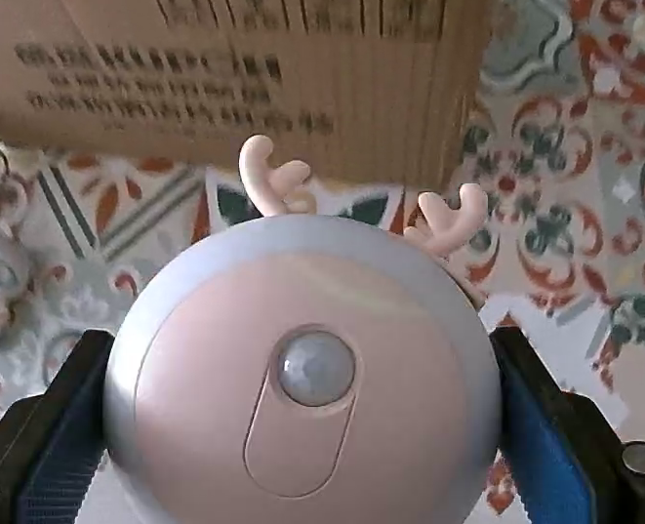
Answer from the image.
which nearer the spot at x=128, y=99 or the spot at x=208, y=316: The spot at x=208, y=316
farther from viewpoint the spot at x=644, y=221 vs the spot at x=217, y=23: The spot at x=644, y=221
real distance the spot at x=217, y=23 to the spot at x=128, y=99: 0.07 m
